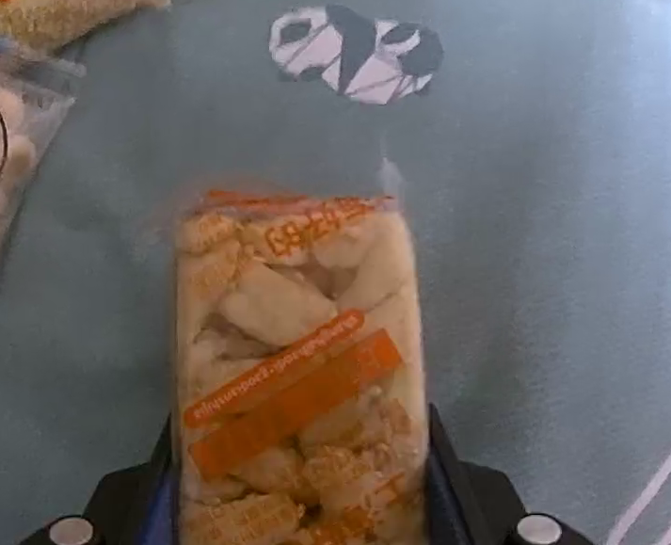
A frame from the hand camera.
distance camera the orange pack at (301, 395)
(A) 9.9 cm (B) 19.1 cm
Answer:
(A) 9.9 cm
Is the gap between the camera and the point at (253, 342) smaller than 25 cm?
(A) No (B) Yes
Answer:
(B) Yes
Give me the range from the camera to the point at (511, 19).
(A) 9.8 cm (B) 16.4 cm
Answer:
(B) 16.4 cm
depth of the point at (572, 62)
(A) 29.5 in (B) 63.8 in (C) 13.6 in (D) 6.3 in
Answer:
(D) 6.3 in
